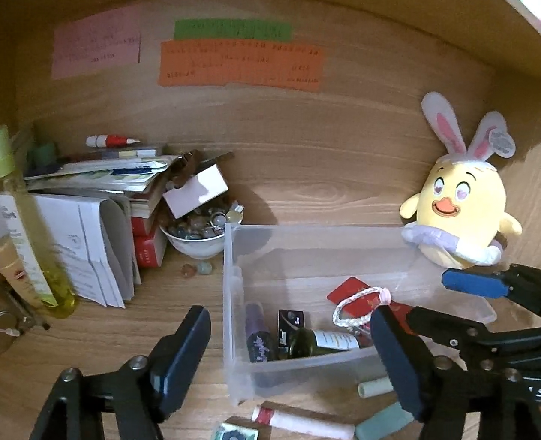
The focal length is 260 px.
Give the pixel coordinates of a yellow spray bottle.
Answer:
(30,239)

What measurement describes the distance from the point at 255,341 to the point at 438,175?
0.34 metres

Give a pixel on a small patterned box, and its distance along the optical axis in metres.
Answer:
(234, 439), 0.145 metres

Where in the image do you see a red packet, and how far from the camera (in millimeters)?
(351, 290), 298 millimeters

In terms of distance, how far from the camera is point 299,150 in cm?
36.4

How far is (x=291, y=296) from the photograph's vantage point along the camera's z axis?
0.970ft

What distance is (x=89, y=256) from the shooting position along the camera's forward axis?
0.21 meters

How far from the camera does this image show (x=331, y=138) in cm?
35.9

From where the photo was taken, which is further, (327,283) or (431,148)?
(431,148)

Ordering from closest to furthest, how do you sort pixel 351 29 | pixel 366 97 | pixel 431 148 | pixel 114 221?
pixel 114 221
pixel 351 29
pixel 366 97
pixel 431 148

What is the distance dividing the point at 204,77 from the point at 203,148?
0.317ft

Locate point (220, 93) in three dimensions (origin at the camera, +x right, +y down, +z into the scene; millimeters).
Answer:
(-65, -163, 308)

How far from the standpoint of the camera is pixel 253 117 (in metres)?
0.33

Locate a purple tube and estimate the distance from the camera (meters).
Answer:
[255, 333], 0.219 meters

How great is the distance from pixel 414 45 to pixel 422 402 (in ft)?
1.39

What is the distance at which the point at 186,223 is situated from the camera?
0.30 m

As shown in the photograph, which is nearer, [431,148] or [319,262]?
[319,262]

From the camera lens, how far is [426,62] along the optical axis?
0.978 feet

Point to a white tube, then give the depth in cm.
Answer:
(304, 423), 15.8 cm

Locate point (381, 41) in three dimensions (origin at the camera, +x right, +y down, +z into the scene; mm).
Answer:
(147, -255, 283)

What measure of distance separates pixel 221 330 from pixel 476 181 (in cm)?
37.9

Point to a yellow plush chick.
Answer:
(458,213)

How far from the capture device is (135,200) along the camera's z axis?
0.25 metres
